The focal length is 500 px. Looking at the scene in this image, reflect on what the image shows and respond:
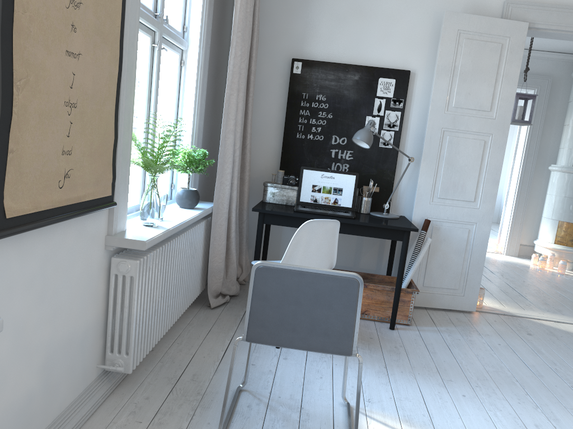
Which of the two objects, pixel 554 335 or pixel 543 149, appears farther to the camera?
pixel 543 149

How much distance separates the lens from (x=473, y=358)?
3222 millimetres

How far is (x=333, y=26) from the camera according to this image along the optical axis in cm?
398

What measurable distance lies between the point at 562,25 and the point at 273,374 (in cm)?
340

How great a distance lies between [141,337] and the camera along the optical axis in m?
2.40

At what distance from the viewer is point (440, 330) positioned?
368 cm

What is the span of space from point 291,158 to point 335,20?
115cm

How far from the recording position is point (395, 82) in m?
3.96

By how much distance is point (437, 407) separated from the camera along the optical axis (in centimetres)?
254

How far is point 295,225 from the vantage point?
3524 mm

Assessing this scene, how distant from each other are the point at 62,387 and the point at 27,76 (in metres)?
1.20

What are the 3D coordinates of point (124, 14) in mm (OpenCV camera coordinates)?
(-650, -842, 1992)

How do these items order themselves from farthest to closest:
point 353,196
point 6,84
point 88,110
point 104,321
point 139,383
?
point 353,196, point 139,383, point 104,321, point 88,110, point 6,84

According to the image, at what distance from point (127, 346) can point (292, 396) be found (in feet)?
2.75

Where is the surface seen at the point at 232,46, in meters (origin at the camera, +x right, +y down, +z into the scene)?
(-0.35, -1.14, 3.19)

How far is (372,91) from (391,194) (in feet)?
2.78

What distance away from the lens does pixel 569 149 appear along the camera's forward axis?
6451 mm

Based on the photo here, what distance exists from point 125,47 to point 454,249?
3.01 metres

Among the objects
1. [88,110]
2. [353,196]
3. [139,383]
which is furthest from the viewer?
[353,196]

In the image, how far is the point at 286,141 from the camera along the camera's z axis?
410 cm

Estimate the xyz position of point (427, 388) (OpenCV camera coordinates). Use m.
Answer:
(0.77, 0.91, 2.73)

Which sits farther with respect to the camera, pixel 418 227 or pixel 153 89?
pixel 418 227

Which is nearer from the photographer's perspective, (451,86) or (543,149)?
(451,86)
